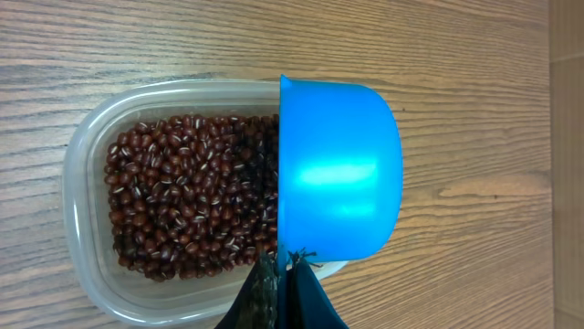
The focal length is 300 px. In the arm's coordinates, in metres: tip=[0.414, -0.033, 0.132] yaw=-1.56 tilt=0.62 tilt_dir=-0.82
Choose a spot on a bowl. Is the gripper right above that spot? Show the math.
Bowl: pixel (149, 302)
Where the gripper would land: (222, 220)
Gap right in the picture: about -0.039 m
Gap up in the picture: about -0.034 m
Picture right, in the arm's axes = (cos(yaw), sin(yaw)) = (cos(-1.56), sin(-1.56)) = (0.011, -1.000)
Picture up, in the arm's axes = (-sin(yaw), cos(yaw)) = (1.000, 0.011)
Move = gap right * picture right + gap up * picture up = -0.039 * (0.011, -1.000) + (-0.034) * (1.000, 0.011) = (-0.034, 0.039) m
Target = tip + move = (0.414, -0.033) + (-0.034, 0.039) = (0.380, 0.006) m
Distance to move = sqrt((-0.034)^2 + 0.039^2) = 0.052 m
Lined up (within 0.02 m)? 0.052 >= 0.02, so no
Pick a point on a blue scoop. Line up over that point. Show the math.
Blue scoop: pixel (341, 164)
Where the gripper would land: (222, 220)
Gap right in the picture: about 0.016 m
Gap up in the picture: about 0.034 m
Picture right, in the arm's axes = (cos(yaw), sin(yaw)) = (cos(-1.56), sin(-1.56)) = (0.011, -1.000)
Picture up, in the arm's axes = (-sin(yaw), cos(yaw)) = (1.000, 0.011)
Move = gap right * picture right + gap up * picture up = 0.016 * (0.011, -1.000) + 0.034 * (1.000, 0.011) = (0.034, -0.016) m
Target = tip + move = (0.414, -0.033) + (0.034, -0.016) = (0.448, -0.049) m
Distance to move = sqrt(0.034^2 + (-0.016)^2) = 0.038 m
Already lined up (within 0.02 m)? 0.038 >= 0.02, so no
